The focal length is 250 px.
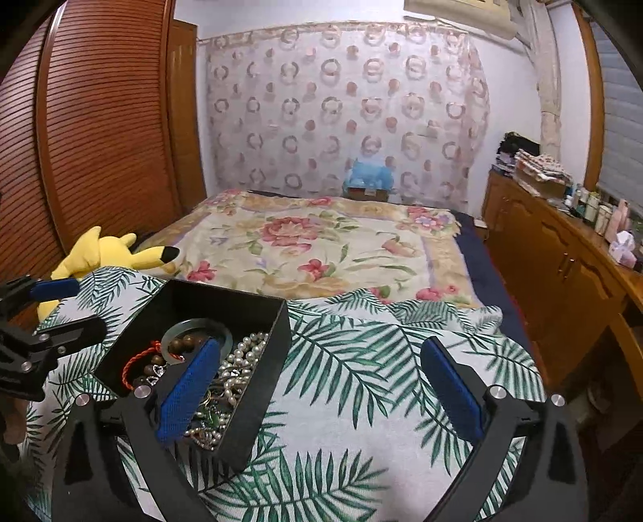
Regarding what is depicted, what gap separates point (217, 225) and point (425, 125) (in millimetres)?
1595

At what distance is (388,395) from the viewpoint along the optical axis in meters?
0.177

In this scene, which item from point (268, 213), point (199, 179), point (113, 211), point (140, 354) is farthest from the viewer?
point (199, 179)

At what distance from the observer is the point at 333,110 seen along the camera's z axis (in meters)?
1.600

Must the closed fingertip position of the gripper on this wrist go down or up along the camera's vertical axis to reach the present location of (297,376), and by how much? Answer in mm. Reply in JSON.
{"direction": "down", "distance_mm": 53}

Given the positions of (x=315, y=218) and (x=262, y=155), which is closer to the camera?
(x=315, y=218)

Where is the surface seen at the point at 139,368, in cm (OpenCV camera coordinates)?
(-16.5, 8.9, 16.8)

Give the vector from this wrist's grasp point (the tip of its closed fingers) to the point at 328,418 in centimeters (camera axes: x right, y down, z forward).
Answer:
(0.5, 7.6, 3.5)

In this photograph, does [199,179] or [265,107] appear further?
[199,179]

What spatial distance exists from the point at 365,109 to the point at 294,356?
6.231 feet

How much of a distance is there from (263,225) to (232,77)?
1.562m

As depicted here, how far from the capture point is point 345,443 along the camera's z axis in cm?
14.7

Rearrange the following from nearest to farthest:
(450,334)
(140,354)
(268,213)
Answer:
(140,354), (450,334), (268,213)

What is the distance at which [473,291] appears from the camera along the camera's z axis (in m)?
0.706

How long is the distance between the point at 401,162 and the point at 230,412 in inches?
76.92

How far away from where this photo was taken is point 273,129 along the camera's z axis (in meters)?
1.753

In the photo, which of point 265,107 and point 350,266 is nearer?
point 350,266

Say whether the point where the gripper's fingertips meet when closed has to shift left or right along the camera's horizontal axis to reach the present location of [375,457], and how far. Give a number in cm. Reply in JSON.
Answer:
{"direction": "right", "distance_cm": 3.8}

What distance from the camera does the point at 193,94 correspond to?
1.561 metres

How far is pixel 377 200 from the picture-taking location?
1701mm

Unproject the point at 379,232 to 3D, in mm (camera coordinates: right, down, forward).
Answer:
(252, -165, 1033)

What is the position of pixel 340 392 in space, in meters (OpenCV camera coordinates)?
(0.016, 0.098, 0.182)

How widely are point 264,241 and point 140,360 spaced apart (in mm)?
819

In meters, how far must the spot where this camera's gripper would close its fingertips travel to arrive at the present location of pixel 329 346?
0.099

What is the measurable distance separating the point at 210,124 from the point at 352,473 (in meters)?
2.430

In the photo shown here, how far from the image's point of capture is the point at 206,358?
0.097 metres

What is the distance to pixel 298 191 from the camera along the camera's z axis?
2.032 metres
